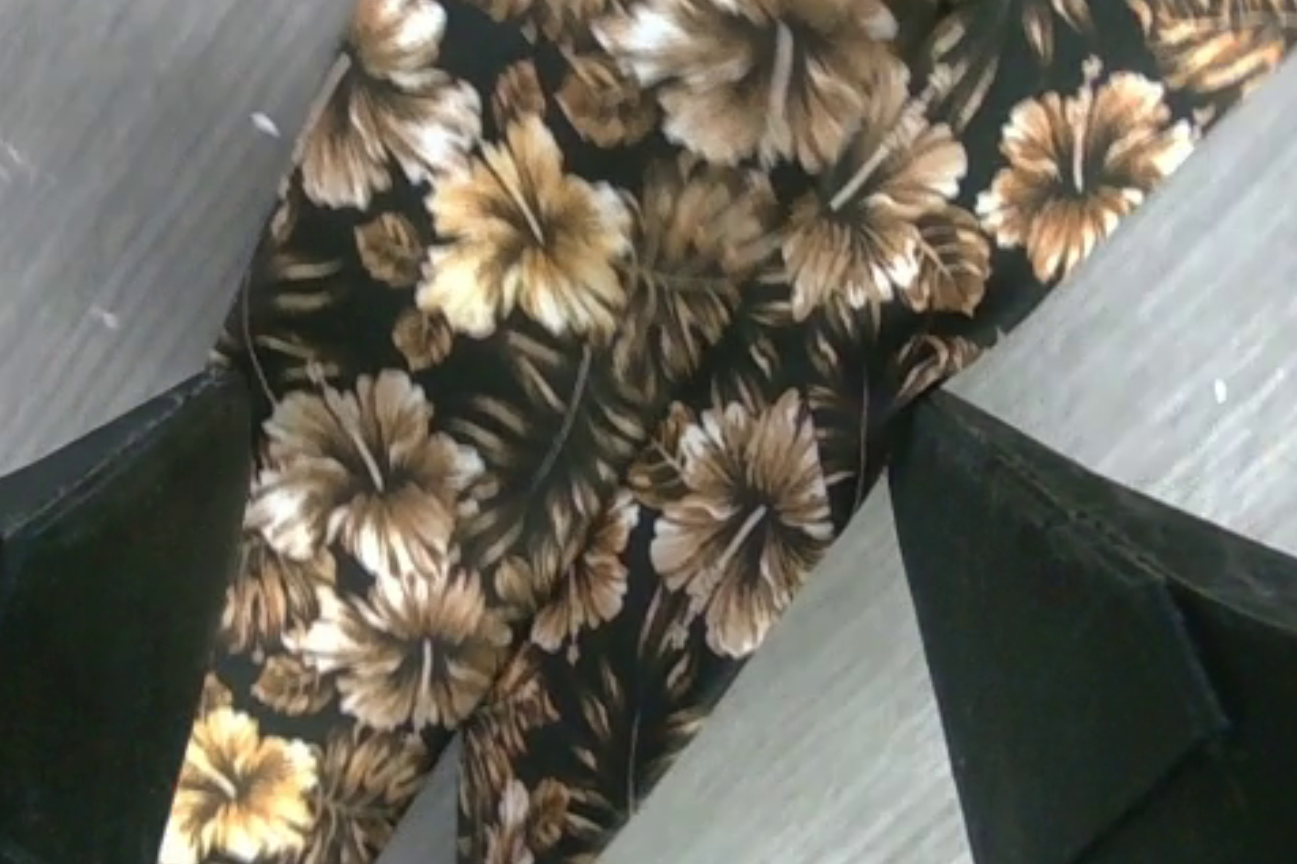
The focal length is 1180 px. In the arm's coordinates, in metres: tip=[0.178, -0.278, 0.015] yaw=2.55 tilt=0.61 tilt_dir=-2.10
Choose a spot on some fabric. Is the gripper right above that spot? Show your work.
Fabric: pixel (734, 134)
Where the gripper would land: (565, 407)
Gap right in the image ≈ 0.019 m
Gap up in the image ≈ 0.036 m
Image right, in the arm's axes = (cos(yaw), sin(yaw)) = (cos(2.55), sin(2.55)) = (-0.830, 0.558)
Image up, in the arm's axes = (-sin(yaw), cos(yaw)) = (-0.558, -0.830)
Move = gap right × image right + gap up × image up = 0.019 × (-0.830, 0.558) + 0.036 × (-0.558, -0.830) = (-0.036, -0.019) m
Target = tip + move = (0.178, -0.278) + (-0.036, -0.019) = (0.142, -0.297) m
Length of the move = √((-0.036)² + (-0.019)²) = 0.041 m
Lined up (within 0.02 m)? 0.041 ≥ 0.02, so no
